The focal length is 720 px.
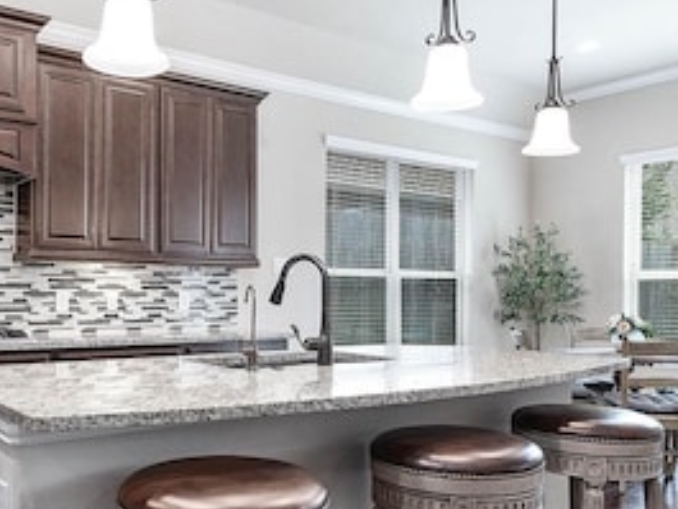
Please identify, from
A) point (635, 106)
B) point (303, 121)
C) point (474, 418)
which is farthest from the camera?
point (635, 106)

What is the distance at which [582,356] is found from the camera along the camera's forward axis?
108 inches

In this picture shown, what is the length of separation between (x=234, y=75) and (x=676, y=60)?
3592 mm

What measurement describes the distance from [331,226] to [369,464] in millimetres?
3455

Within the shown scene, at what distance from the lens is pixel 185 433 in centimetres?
178

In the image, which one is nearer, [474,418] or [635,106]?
[474,418]

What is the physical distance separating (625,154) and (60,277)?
484cm

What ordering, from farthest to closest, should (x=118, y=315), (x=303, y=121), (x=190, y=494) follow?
(x=303, y=121) → (x=118, y=315) → (x=190, y=494)

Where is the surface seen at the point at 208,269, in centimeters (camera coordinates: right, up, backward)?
(-90, -11, -475)

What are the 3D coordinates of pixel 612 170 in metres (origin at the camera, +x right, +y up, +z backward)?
(2.36, 0.72, -6.58)

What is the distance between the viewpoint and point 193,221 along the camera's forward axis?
4.36m

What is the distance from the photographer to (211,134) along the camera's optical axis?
4460mm

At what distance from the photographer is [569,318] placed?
654 cm

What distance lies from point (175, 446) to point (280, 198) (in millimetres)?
3411

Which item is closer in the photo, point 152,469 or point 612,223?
point 152,469

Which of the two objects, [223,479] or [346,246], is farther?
[346,246]

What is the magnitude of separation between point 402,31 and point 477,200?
1753 mm

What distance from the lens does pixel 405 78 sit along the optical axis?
6012 mm

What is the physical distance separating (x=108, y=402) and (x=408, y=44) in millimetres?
4881

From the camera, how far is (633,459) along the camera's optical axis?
219 centimetres

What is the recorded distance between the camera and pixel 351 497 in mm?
2156

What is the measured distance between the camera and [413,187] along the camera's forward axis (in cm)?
615

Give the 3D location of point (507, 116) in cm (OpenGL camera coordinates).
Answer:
(152, 126, -689)
